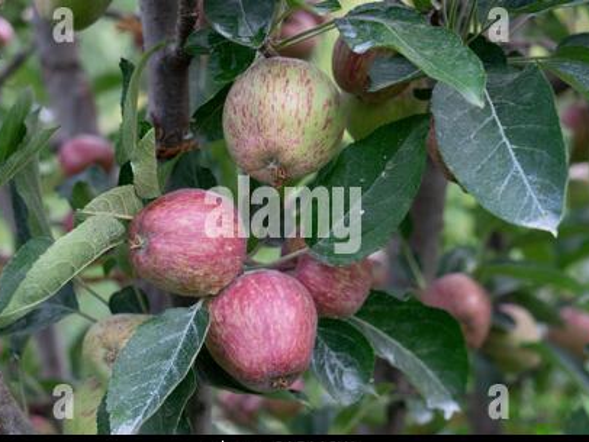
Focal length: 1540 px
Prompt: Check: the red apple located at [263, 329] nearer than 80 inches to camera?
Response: Yep.

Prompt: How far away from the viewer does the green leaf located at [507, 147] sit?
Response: 33.3 inches.

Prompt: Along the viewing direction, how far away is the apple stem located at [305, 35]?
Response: 35.7 inches.

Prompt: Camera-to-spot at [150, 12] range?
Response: 38.5 inches.

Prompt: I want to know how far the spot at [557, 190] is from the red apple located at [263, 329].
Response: 7.2 inches.

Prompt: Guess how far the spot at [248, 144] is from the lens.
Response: 35.0 inches.

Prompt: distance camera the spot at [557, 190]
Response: 32.2 inches.

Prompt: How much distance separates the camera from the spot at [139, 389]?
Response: 33.1 inches.

